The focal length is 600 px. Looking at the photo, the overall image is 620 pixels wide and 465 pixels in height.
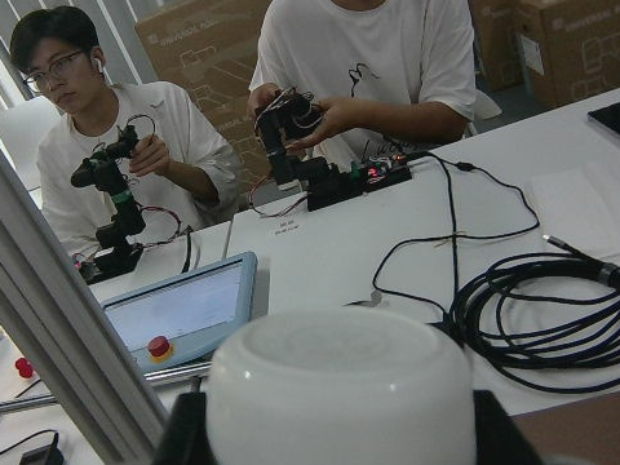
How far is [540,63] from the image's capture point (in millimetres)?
2570

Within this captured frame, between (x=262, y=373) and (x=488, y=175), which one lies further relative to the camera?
(x=488, y=175)

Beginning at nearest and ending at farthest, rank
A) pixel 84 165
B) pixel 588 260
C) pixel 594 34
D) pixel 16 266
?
pixel 16 266 < pixel 588 260 < pixel 84 165 < pixel 594 34

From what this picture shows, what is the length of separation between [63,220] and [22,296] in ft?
3.858

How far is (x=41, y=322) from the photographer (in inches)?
16.97

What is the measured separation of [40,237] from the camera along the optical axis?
1.332 ft

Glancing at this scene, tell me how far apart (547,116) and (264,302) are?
2.014ft

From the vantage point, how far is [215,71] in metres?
2.784

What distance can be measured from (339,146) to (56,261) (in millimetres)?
1034

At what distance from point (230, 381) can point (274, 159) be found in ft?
3.302

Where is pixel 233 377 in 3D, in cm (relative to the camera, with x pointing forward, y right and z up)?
(12.4, -1.6, -3.0)

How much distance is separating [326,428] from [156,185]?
1384 millimetres

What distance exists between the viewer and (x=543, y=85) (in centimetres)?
263.5

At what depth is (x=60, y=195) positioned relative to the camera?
4.882ft

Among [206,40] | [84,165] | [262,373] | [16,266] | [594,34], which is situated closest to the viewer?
[262,373]

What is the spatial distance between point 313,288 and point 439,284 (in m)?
0.192

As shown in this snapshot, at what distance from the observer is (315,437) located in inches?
4.38

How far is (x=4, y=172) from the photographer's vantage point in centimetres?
38.5

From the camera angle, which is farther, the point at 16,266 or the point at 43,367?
the point at 43,367

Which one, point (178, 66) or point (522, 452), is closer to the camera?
point (522, 452)

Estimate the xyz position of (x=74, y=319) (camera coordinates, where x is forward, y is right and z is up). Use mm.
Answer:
(430, -169, -63)

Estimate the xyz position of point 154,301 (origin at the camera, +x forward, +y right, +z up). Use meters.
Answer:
(0.971, -0.252, -0.112)

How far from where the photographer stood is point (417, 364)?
0.123 m
